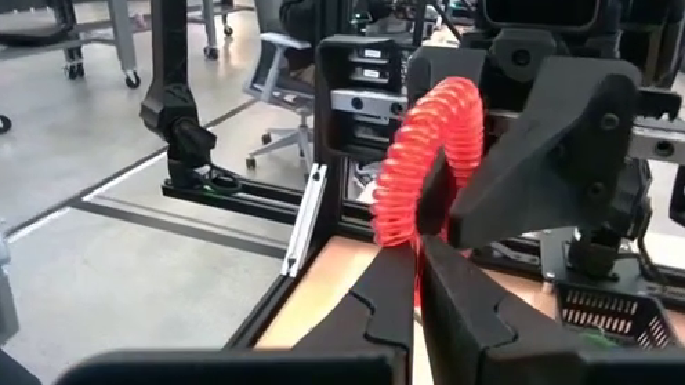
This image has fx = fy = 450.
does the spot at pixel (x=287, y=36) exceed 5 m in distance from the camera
nope
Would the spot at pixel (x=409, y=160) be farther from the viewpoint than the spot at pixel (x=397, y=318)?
yep
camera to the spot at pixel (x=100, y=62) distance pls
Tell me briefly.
Approximately 4.54 m.
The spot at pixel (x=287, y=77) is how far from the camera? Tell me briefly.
Its depth is about 2.12 m.
